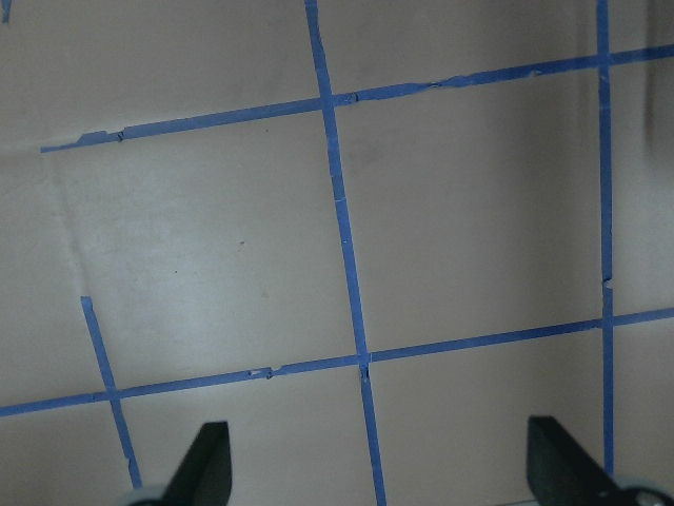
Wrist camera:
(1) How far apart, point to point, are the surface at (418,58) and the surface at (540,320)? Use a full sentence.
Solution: In the real scene, the surface at (418,58) and the surface at (540,320) are separated by 10.5 inches, point to point.
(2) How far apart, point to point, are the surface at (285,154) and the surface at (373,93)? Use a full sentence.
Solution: In the real scene, the surface at (285,154) and the surface at (373,93) are separated by 3.6 inches, point to point.
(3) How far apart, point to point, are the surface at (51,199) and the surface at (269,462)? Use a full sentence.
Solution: In the real scene, the surface at (51,199) and the surface at (269,462) are separated by 12.8 inches, point to point.
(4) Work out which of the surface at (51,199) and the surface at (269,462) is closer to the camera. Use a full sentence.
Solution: In the comparison between the surface at (51,199) and the surface at (269,462), the closer to the camera is the surface at (51,199).
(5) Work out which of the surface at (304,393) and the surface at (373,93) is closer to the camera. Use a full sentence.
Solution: Looking at the surface at (304,393) and the surface at (373,93), what sits nearer the lens is the surface at (373,93).
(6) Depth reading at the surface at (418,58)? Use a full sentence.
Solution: The distance from the camera to the surface at (418,58) is 16.0 inches.
